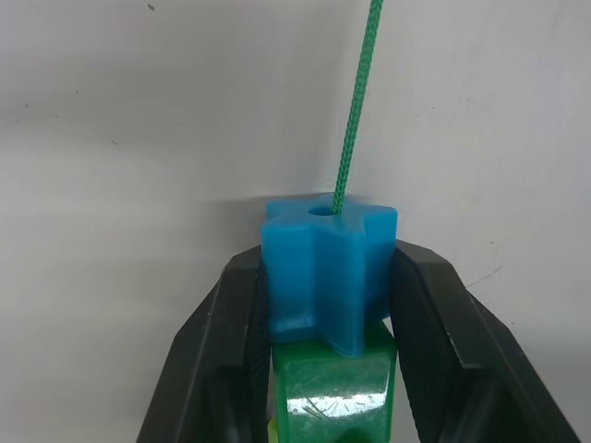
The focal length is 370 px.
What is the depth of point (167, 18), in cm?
8.9
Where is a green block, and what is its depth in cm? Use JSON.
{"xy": [335, 399], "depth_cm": 8.4}
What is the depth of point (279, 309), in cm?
8.2
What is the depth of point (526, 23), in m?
0.093
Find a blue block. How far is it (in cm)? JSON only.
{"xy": [327, 262], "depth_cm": 7.7}
